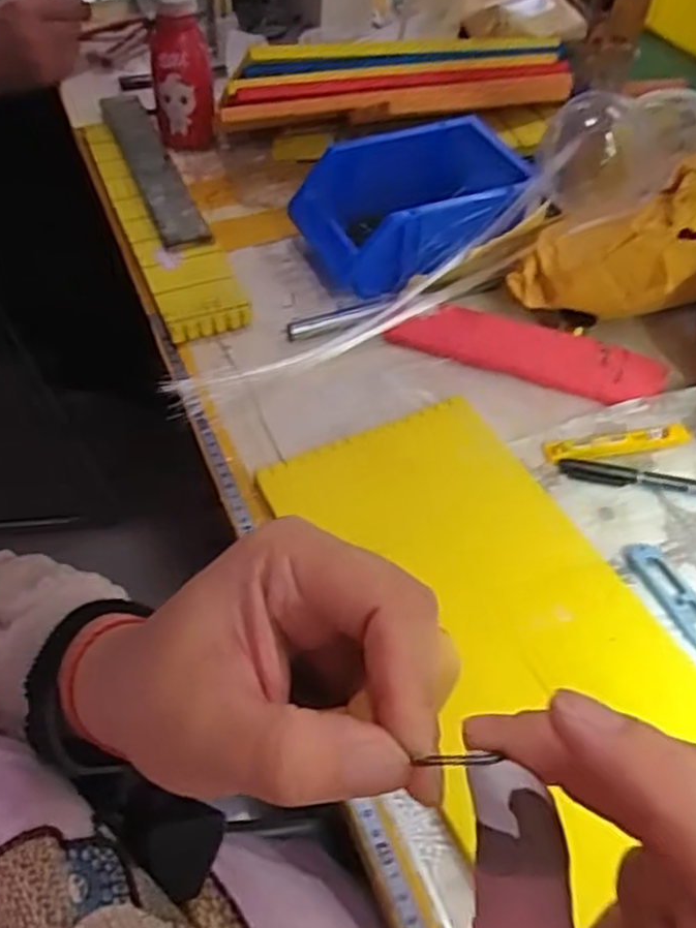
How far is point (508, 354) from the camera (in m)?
0.57
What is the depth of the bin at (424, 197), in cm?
65.4
